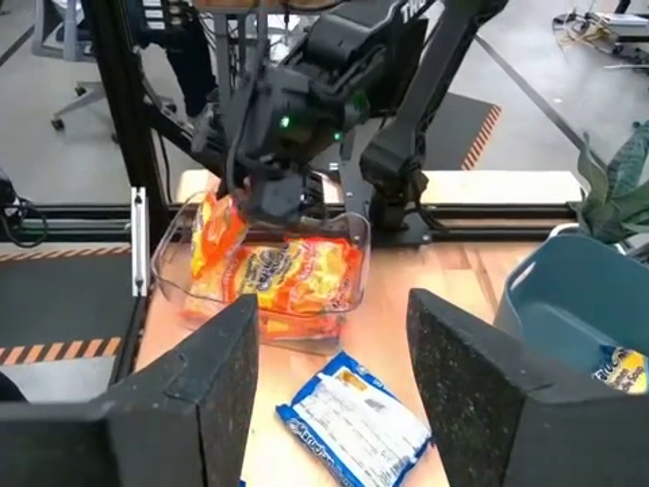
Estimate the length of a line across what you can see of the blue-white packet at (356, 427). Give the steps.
Real size ~ 10.5 cm
Endpoints: (322, 460), (392, 394)
Size in the image = sqrt((392 - 322)**2 + (460 - 394)**2) = 96 px
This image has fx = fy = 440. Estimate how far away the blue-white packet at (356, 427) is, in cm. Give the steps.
Distance from the camera = focal length * real size / size in the image = 440 * 10.5 / 96 = 48.1 cm
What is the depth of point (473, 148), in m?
2.351
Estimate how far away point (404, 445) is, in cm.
44.8
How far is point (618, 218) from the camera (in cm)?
51.8
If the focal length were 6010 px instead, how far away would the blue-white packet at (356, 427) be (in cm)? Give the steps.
Distance from the camera = focal length * real size / size in the image = 6010 * 10.5 / 96 = 657.3 cm
